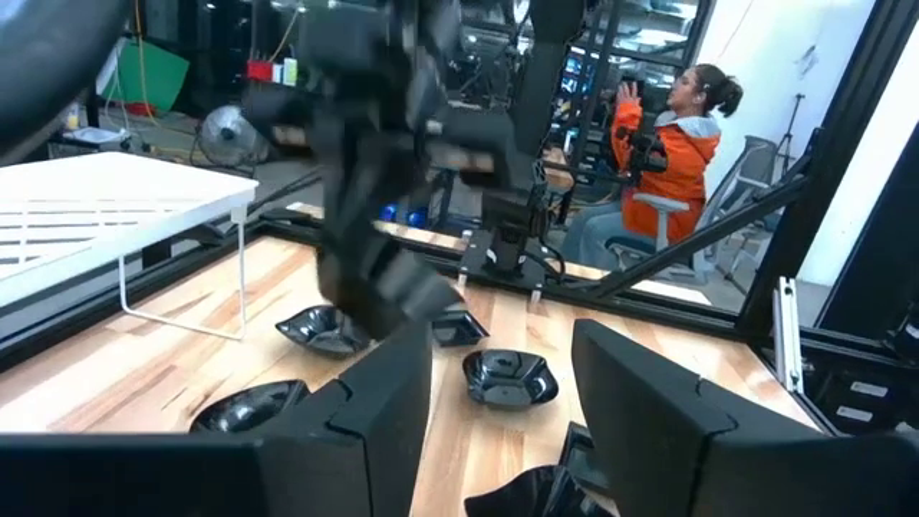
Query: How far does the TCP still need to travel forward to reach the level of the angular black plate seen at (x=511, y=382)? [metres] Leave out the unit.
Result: 0.266
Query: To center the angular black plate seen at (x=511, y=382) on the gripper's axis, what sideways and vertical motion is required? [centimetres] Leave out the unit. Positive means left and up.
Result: (-3.4, -19.2)
